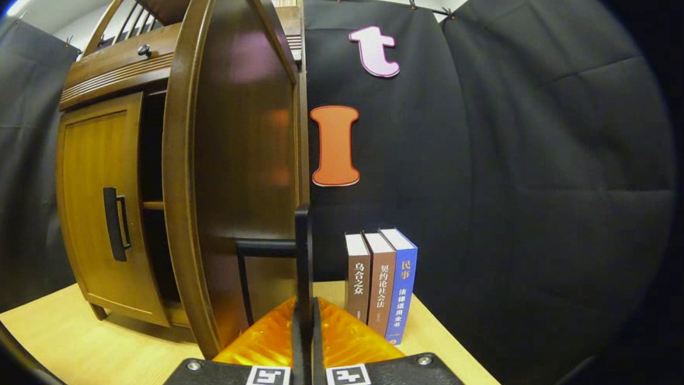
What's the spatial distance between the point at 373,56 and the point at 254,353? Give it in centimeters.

approx 102.5 centimetres

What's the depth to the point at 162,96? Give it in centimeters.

32.9 centimetres.

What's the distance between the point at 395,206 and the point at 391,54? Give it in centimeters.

Roughly 68.4 centimetres.

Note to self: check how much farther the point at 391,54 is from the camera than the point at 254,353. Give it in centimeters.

That's about 77.8 centimetres.

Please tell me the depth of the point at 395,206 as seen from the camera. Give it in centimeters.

Roughly 88.4 centimetres.

